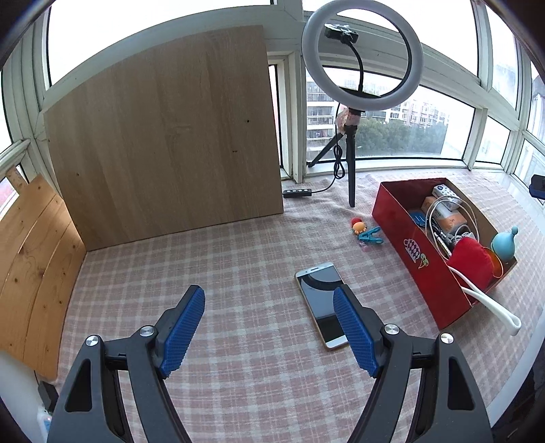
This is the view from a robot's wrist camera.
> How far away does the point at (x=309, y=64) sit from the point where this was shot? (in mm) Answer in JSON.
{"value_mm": 283}
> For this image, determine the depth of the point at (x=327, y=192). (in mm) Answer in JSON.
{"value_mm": 513}
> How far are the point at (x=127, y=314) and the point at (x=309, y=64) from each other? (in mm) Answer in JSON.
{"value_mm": 566}
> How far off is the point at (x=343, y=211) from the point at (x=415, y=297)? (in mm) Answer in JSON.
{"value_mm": 245}
